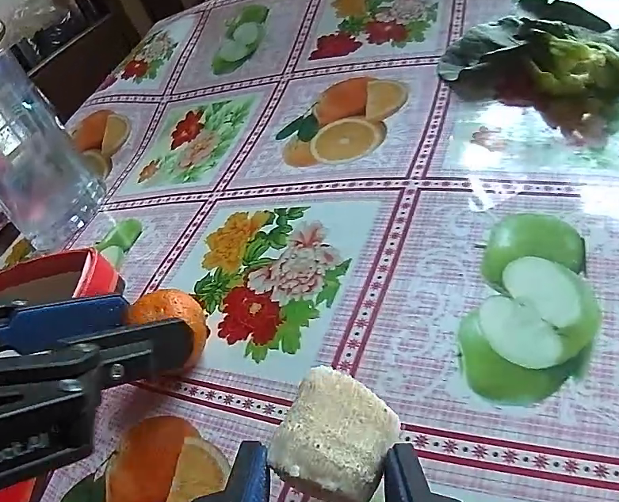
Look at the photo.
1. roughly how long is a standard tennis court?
About 23.8 m
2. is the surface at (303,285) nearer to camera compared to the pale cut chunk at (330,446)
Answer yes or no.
No
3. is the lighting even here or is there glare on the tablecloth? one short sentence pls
There's bright glare on the tablecloth toward the right side.
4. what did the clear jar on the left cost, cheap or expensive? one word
Unknown
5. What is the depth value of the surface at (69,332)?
0.176 m
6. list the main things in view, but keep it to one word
Tablecloth
